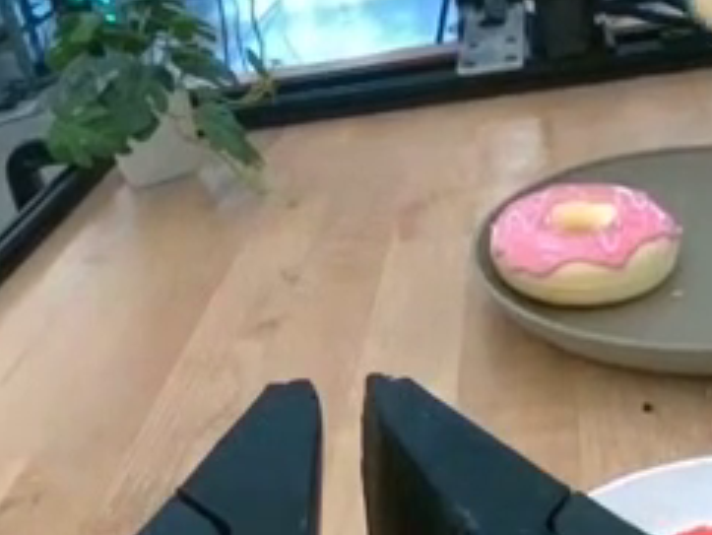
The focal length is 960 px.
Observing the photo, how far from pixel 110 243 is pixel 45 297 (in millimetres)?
73

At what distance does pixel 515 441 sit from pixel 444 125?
0.379 m

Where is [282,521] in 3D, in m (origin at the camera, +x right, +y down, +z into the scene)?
(-0.006, 0.019, 0.072)

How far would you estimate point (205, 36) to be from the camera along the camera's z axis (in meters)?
0.739

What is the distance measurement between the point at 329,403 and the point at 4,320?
0.783 feet

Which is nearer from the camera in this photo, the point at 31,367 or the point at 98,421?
the point at 98,421

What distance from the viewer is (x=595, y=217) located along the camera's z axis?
0.457 m

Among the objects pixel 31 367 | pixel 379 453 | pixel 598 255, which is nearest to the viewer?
pixel 379 453

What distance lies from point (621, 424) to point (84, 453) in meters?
0.228

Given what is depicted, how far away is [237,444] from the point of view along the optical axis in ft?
0.282

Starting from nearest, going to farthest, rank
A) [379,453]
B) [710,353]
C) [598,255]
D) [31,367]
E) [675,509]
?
[379,453] < [675,509] < [710,353] < [598,255] < [31,367]

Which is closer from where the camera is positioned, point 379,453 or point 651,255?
point 379,453

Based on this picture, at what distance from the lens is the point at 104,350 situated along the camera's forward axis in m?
0.503

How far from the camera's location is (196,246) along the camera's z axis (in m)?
0.602

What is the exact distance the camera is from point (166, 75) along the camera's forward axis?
69.0 cm

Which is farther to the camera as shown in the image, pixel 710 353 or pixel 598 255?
pixel 598 255

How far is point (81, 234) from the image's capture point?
0.654 m

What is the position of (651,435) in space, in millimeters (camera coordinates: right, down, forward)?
(108, 62, 373)

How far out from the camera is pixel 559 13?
73.4 centimetres

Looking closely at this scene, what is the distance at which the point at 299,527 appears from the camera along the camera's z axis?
71mm

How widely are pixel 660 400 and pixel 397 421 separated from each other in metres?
0.320

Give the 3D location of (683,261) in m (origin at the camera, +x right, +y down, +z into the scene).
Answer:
(0.153, -0.003, 0.474)

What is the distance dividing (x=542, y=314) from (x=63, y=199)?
40.7 centimetres
